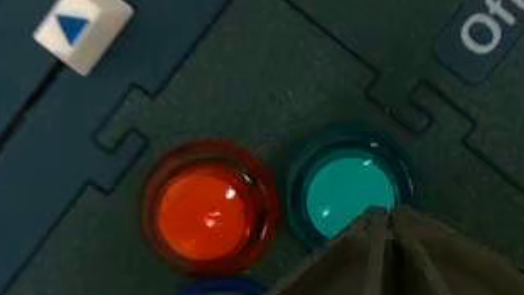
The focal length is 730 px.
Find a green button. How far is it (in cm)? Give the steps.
Pixel: (351, 181)
Opposite edges: (305, 208), (386, 170)
Apparent size = √((386 - 305)² + (208 - 170)²) = 89 px
Real size ≈ 2.0 cm
Distance = focal length × real size / apparent size = 730 × 2.0 / 89 = 16.4 cm
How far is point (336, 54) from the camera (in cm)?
17.0
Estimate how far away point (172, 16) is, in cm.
16.9
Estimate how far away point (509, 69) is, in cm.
17.1
